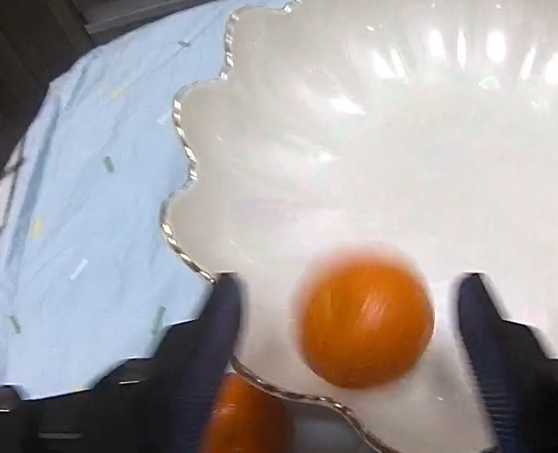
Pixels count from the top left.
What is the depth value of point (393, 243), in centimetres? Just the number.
22.5
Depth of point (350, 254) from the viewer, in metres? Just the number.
0.226
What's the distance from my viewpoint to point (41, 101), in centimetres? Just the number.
61.0
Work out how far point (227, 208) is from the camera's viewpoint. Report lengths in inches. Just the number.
8.2
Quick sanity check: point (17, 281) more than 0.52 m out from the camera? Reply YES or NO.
NO
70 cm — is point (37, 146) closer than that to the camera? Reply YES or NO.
YES
